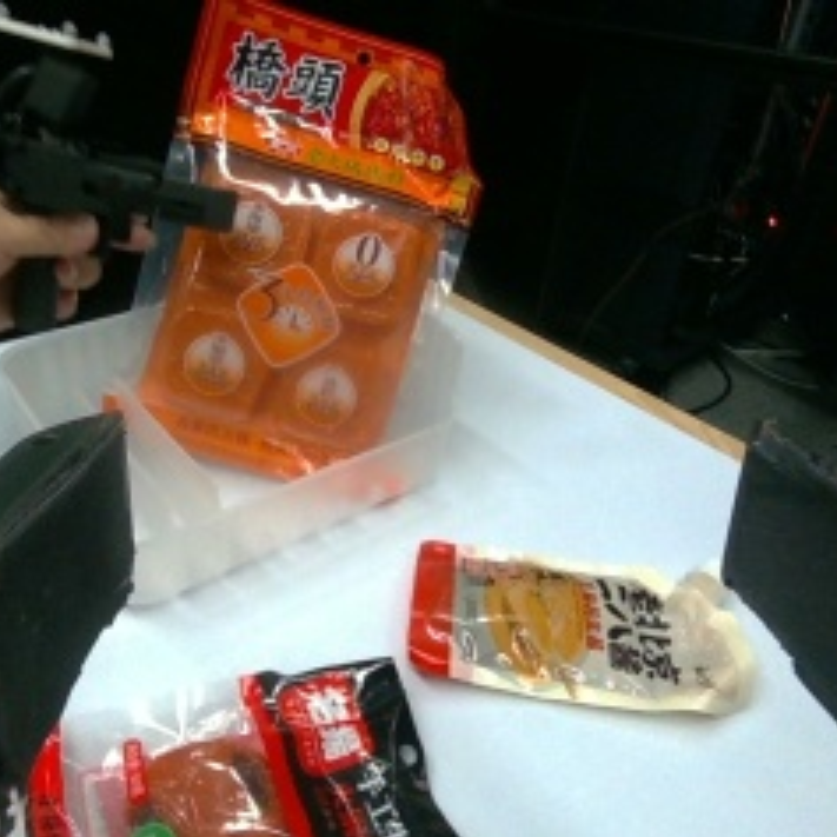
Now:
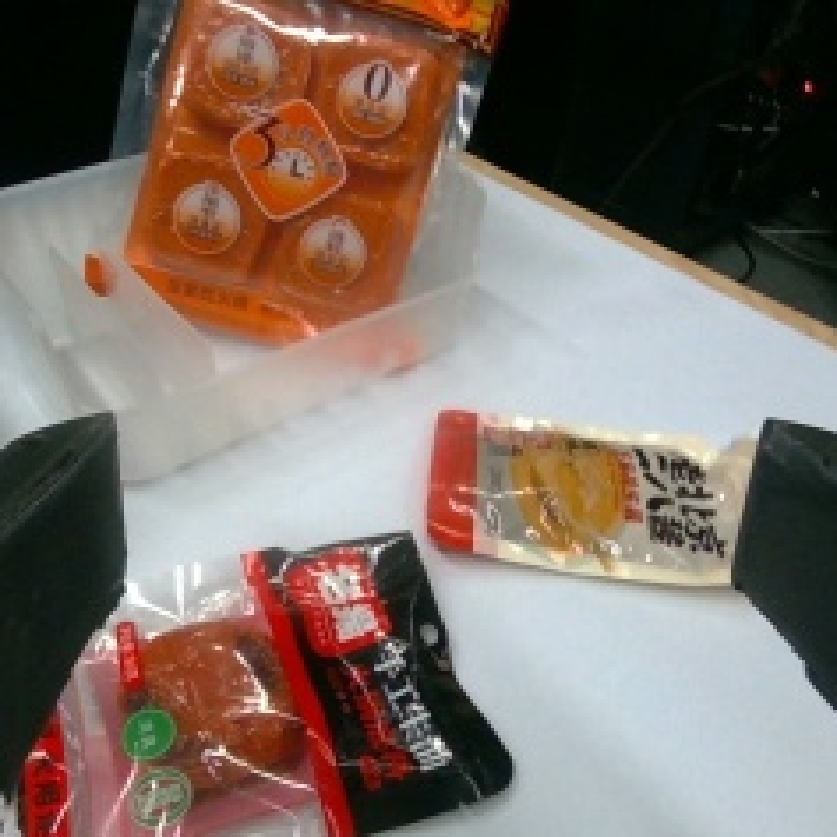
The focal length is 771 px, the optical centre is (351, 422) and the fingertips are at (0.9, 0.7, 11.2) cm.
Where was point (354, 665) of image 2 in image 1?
[339, 784]
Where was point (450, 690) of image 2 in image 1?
[426, 809]
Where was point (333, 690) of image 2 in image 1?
[320, 807]
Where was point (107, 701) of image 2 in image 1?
[114, 816]
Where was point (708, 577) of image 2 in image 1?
[665, 703]
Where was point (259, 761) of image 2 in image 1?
out of view
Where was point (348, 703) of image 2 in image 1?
[333, 820]
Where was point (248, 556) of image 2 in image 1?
[245, 678]
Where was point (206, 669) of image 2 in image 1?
[205, 786]
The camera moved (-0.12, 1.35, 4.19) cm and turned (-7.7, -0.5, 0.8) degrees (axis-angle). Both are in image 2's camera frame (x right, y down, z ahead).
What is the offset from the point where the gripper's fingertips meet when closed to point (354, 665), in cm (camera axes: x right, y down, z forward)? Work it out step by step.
Match in image 1: (339, 784)
Lens distortion: small
With the camera's turn undone = (339, 784) rotated by (7.7, 0.5, -0.8) degrees = (350, 664)
Disparity in x = 350 - 354 = -4 px, too small to triangulate
Depth ≈ 27.4 cm
Right of the camera = (x - centre x) * depth / focal length = (354 - 351) * 27.4 / 771 = 0.1 cm
Down from the camera = (y - centre y) * depth / focal length = (665 - 422) * 27.4 / 771 = 8.6 cm
From the fingertips = (right, down, depth) - fingertips = (0.1, 8.6, 27.4) - (0.9, 0.7, 11.2) = (-0.8, 7.9, 16.2) cm
Between the fingers? no
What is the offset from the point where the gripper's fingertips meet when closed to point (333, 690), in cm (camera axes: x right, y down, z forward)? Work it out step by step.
Match in image 1: (320, 807)
Lens distortion: small
With the camera's turn undone = (320, 807) rotated by (7.7, 0.5, -0.8) degrees = (333, 685)
Disparity in y = 685 - 690 = -5 px, too small to triangulate
Depth ≈ 26.5 cm
Right of the camera = (x - centre x) * depth / focal length = (333 - 351) * 26.5 / 771 = -0.6 cm
Down from the camera = (y - centre y) * depth / focal length = (690 - 422) * 26.5 / 771 = 9.2 cm
From the fingertips = (right, down, depth) - fingertips = (-0.6, 9.2, 26.5) - (0.9, 0.7, 11.2) = (-1.5, 8.5, 15.3) cm
Between the fingers? no
